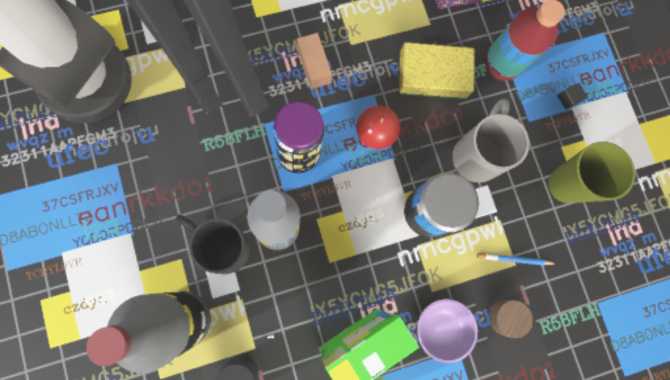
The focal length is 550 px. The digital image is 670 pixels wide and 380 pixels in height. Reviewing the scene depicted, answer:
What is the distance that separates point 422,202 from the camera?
670mm

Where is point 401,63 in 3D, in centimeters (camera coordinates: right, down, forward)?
(9.8, -18.4, 78.9)

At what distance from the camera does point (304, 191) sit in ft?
2.53

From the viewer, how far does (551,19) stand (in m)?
0.67

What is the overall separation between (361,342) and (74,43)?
1.550 ft

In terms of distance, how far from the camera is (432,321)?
751 millimetres

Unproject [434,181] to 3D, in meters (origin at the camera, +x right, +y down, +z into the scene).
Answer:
(0.124, -0.011, 0.674)

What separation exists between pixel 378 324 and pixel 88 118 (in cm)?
47.7

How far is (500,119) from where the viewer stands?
0.72 m

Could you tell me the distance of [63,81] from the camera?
2.114ft

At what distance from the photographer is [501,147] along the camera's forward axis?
31.00 inches

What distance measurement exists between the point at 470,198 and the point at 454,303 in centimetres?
15.5

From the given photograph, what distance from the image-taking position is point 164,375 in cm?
71.8

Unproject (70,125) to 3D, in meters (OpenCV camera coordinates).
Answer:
(-0.372, -0.091, 0.763)

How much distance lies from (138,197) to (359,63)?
372 millimetres

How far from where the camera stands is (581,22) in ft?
2.78
